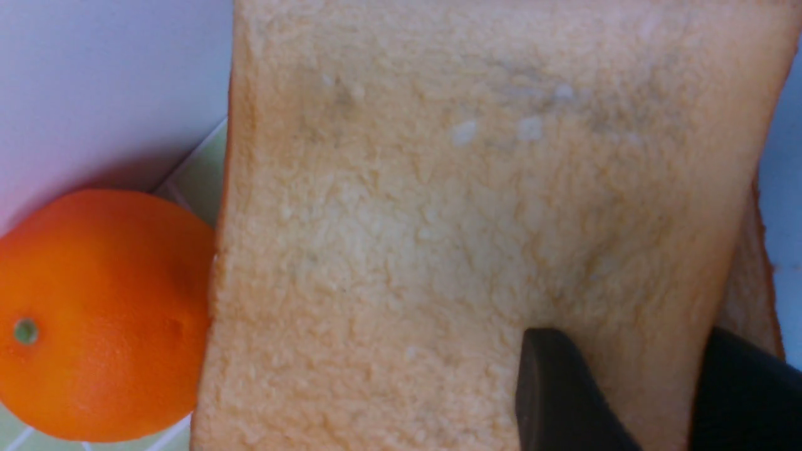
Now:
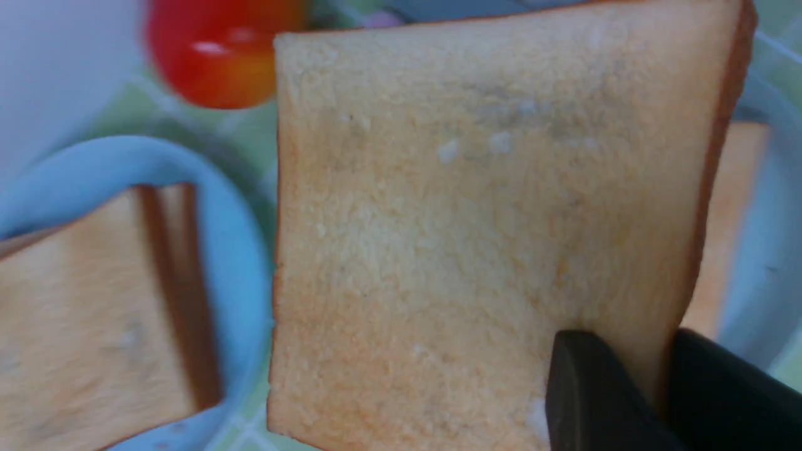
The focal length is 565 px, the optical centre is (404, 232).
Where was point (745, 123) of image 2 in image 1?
out of view
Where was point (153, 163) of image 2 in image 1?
out of view
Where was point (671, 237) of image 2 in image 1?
moved
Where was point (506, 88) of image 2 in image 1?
moved
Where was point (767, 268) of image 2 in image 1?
out of view
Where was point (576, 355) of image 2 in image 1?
on the gripper
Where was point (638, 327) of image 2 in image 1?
moved
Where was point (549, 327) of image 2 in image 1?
moved
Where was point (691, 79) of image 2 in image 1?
moved
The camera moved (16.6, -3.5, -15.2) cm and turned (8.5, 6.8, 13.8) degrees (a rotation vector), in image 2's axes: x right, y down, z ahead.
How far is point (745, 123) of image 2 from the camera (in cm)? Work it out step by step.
In image 1: out of view, so can't triangulate
Depth ≈ 23.5 cm
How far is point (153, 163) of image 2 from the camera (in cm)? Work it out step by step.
In image 1: out of view, so can't triangulate
Depth ≈ 30.0 cm
